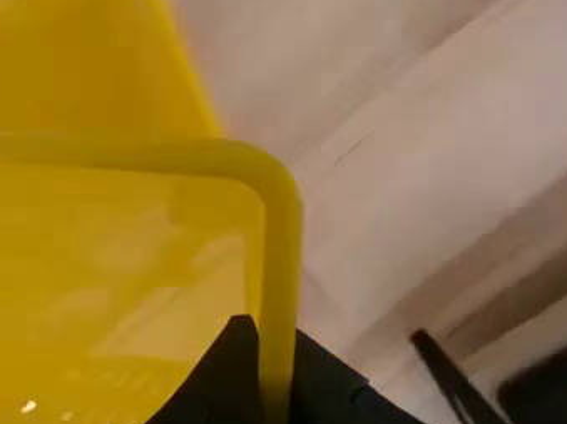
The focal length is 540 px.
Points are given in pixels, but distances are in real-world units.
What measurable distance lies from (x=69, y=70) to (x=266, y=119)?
8.8cm

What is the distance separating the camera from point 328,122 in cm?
26.2

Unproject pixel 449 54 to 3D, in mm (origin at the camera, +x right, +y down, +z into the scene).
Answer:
(76, -73, 268)

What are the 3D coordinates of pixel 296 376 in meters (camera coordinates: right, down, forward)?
(0.002, 0.024, 0.079)

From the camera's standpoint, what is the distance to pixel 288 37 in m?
0.239

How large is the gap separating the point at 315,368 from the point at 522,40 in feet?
0.812

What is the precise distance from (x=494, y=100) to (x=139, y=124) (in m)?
0.175

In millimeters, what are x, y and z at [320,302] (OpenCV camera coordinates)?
(20, 51, 304)

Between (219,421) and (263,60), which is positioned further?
(263,60)

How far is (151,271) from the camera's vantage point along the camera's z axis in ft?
0.693

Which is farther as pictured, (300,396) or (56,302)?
(56,302)

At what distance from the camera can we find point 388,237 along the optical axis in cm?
30.1

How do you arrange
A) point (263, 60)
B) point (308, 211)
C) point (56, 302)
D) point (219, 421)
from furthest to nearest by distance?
1. point (308, 211)
2. point (263, 60)
3. point (56, 302)
4. point (219, 421)

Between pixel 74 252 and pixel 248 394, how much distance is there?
15.2cm

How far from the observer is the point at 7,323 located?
0.196 m

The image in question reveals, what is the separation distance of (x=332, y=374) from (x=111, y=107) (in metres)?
0.178

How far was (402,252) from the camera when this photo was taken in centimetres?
30.8

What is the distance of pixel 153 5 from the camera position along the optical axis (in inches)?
8.48

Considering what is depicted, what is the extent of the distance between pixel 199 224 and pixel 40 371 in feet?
0.279

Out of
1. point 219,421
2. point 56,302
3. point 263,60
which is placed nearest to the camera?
point 219,421

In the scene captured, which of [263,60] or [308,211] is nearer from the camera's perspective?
[263,60]

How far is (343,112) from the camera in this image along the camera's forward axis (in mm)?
262

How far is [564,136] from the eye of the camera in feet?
1.018
